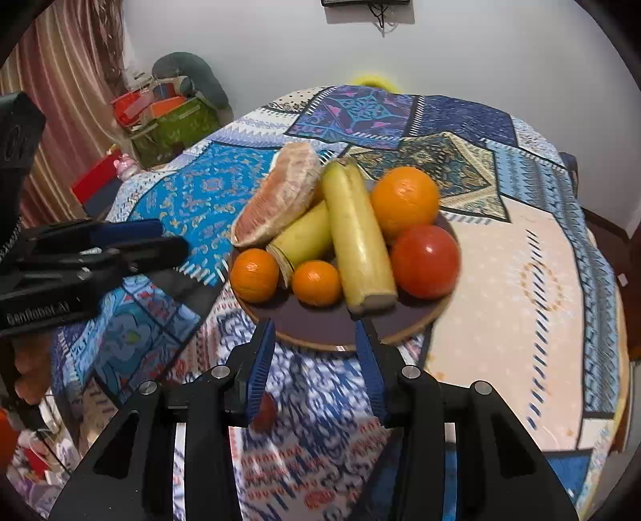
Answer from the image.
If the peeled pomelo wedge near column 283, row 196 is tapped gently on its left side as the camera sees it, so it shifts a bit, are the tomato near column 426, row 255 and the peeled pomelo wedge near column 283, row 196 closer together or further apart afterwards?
Closer together.

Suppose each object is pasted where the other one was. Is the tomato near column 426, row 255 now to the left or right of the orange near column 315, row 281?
Left.

